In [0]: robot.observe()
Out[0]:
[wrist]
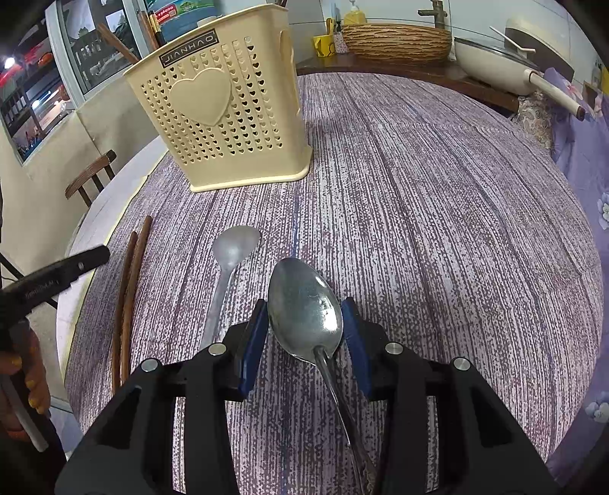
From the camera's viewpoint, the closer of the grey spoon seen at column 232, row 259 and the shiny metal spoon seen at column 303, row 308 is the shiny metal spoon.
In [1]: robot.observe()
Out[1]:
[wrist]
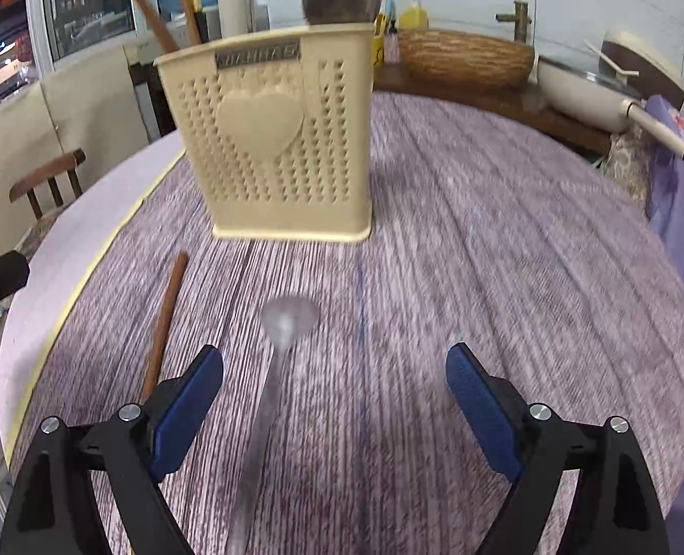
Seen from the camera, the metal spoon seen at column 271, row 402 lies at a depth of 15.4 cm.
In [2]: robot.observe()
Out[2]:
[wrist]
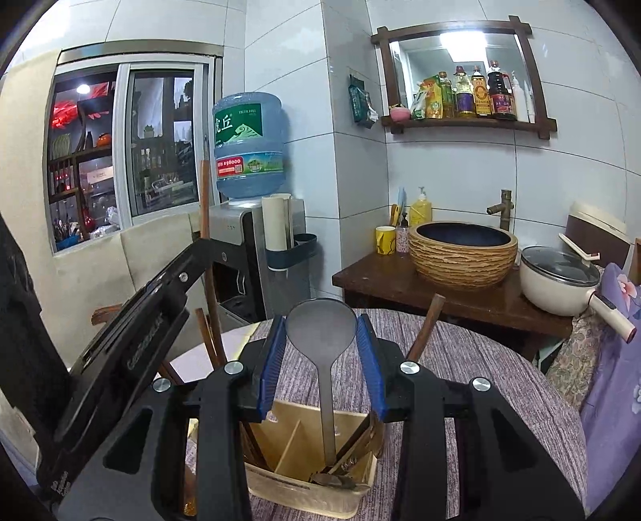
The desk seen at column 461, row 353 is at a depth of 40.5 cm.
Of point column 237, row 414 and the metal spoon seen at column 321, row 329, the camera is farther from the metal spoon seen at column 321, row 329.
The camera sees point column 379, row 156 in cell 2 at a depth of 98.8 cm.
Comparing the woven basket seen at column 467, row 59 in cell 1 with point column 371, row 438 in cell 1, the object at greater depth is the woven basket seen at column 467, row 59 in cell 1.
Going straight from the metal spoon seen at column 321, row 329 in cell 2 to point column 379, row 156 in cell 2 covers 101.7 cm.
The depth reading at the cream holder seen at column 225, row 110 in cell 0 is 15.5 cm.
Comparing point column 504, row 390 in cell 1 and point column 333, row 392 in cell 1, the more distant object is point column 333, row 392 in cell 1.
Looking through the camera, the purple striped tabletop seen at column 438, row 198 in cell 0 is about 16.7 cm away.
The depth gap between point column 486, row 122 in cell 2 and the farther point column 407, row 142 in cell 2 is 30.8 cm.
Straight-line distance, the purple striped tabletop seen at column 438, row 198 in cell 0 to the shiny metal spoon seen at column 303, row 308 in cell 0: 14.1 cm.
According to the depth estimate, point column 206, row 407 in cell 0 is 4.9 cm from the camera.
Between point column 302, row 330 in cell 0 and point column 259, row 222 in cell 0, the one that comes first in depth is point column 302, row 330 in cell 0.
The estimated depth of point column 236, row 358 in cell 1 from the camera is 17.5 cm.
